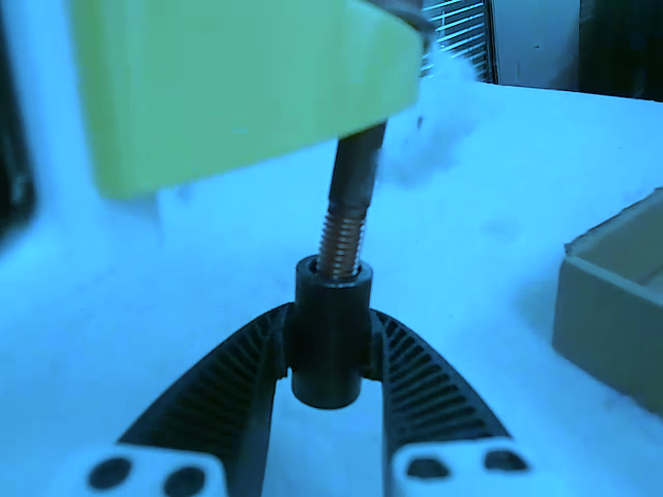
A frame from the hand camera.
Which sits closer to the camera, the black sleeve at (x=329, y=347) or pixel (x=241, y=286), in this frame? Comparing the black sleeve at (x=329, y=347) and pixel (x=241, y=286), the smaller distance from the camera belongs to the black sleeve at (x=329, y=347).
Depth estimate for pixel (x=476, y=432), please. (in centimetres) The distance from the camera to pixel (x=476, y=432) is 8.1 cm.
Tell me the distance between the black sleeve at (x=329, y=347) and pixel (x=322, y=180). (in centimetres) The distance of the black sleeve at (x=329, y=347) from pixel (x=322, y=180) is about 21.7 cm.
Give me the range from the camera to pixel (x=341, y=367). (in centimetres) Pixel (x=341, y=367) sits 11.4 cm from the camera.
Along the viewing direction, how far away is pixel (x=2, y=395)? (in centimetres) The distance between the lens and pixel (x=2, y=395) is 18.8 cm.
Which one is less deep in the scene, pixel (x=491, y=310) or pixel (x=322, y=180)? Of pixel (x=491, y=310) and pixel (x=322, y=180), the one in front from the camera's view is pixel (x=491, y=310).
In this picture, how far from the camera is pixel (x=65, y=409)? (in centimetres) The photo places pixel (x=65, y=409) at a depth of 17.8 cm.
